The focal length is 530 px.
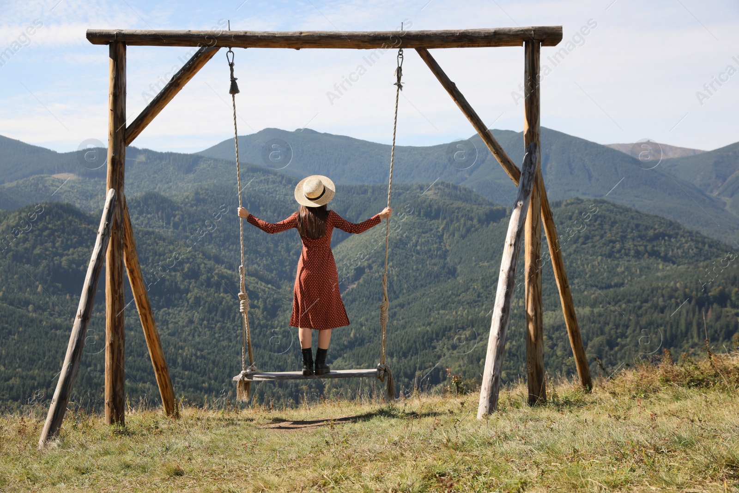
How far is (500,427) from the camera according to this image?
411cm

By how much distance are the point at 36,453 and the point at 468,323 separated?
6782 centimetres

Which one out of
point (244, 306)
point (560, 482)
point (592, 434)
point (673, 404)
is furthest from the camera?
point (244, 306)

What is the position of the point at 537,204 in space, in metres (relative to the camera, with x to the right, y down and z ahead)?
(1.74, -0.43, 5.50)

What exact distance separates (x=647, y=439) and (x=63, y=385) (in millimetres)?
4625

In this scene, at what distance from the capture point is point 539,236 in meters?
5.52

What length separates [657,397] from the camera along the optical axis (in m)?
5.39

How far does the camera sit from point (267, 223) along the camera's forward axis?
229 inches

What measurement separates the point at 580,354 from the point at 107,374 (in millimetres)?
5270

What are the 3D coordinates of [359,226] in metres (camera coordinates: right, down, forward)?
(-0.11, -0.22, 5.80)

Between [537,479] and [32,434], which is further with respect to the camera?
[32,434]

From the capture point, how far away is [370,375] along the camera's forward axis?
5887 mm

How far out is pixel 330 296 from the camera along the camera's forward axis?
229 inches

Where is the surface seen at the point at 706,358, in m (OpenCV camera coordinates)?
(4.13, 1.37, 6.52)

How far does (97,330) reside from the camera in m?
61.9

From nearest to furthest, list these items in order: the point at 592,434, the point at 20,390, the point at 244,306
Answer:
1. the point at 592,434
2. the point at 244,306
3. the point at 20,390

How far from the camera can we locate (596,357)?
6367 millimetres

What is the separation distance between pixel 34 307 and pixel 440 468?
89.4 meters

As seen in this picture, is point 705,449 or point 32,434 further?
point 32,434

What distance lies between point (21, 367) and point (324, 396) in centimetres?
5908

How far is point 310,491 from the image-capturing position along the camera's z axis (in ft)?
10.2

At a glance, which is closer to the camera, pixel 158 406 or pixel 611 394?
pixel 611 394

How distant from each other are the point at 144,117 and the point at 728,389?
650cm
